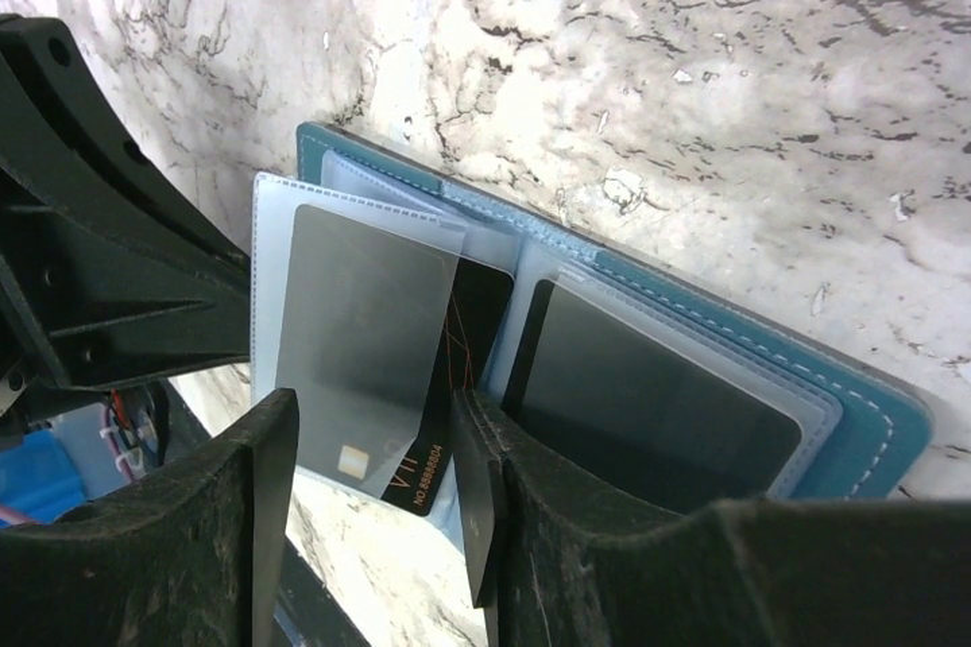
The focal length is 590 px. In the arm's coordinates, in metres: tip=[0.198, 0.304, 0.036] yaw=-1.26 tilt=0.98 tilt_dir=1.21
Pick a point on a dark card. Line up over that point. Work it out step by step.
Dark card: at (654, 425)
Going straight down, the gripper lands at: (394, 392)
Gap right in the picture ~ 0.064 m
Gap up in the picture ~ 0.013 m, ignoring height (the point only appears below the landing spot because of the viewpoint)
Picture right, in the arm's axes = (cos(yaw), sin(yaw)) = (cos(-1.26), sin(-1.26)) = (0.306, -0.952)
Picture up, in the arm's axes = (-sin(yaw), cos(yaw)) = (0.952, 0.306)
Move = gap right * picture right + gap up * picture up = 0.064 * (0.306, -0.952) + 0.013 * (0.952, 0.306) = (0.032, -0.057) m
New position = tip + move = (0.198, 0.304) + (0.032, -0.057) = (0.230, 0.247) m
Length of the move = sqrt(0.032**2 + (-0.057)**2) = 0.065 m
Lined up before the move (within 0.02 m)? 0.065 >= 0.02, so no
